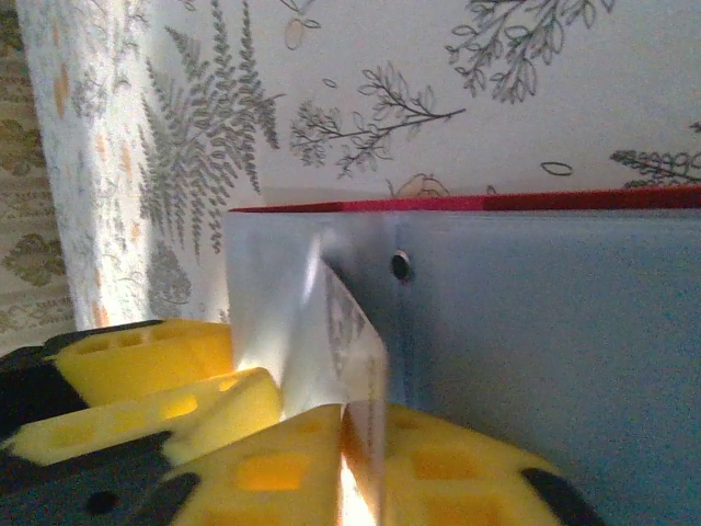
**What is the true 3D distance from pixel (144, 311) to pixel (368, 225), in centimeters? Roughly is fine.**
23 cm.

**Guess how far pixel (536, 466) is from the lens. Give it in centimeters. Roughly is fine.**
6 cm.

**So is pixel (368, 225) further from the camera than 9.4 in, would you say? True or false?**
False.

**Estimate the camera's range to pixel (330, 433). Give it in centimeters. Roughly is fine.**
8 cm.

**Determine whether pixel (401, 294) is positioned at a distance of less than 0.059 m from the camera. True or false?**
False.

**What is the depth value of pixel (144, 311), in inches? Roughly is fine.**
11 in.

